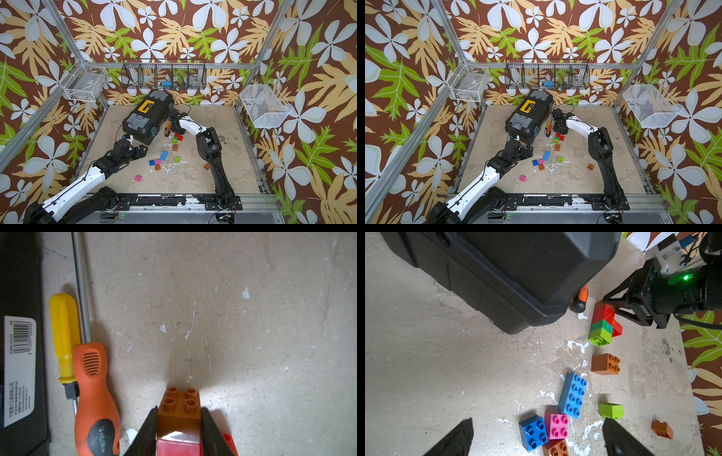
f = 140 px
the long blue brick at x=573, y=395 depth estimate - 238 mm.
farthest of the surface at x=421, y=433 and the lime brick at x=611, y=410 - The lime brick at x=611, y=410.
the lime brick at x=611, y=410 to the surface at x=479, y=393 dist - 228 mm.
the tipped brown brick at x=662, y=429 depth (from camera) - 345 mm.
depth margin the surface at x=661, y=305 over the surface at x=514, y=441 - 31 mm.
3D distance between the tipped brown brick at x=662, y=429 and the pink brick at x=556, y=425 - 307 mm.
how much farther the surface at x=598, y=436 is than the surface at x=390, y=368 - 124 mm.
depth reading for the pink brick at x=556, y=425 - 211 mm.
